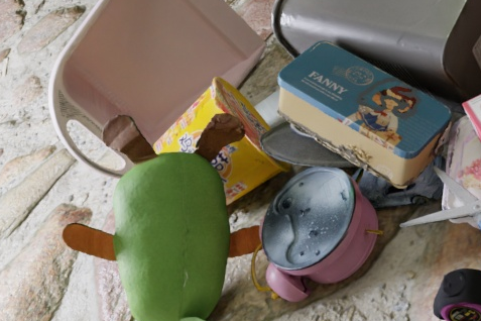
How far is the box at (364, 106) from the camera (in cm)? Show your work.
Edges: (278, 74), (434, 155)
Real span ~ 17.8 cm
Span in pixels = sqrt((434 - 278)**2 + (155 - 74)**2) = 176 px
Focal length ~ 930 px
Depth = focal length * real span / span in pixels = 930 * 17.8 / 176 = 94.1 cm
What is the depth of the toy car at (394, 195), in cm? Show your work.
Edges: (355, 177), (442, 164)
Real span ~ 9.3 cm
Span in pixels = sqrt((442 - 355)**2 + (177 - 164)**2) = 88 px
Depth = focal length * real span / span in pixels = 930 * 9.3 / 88 = 98.3 cm
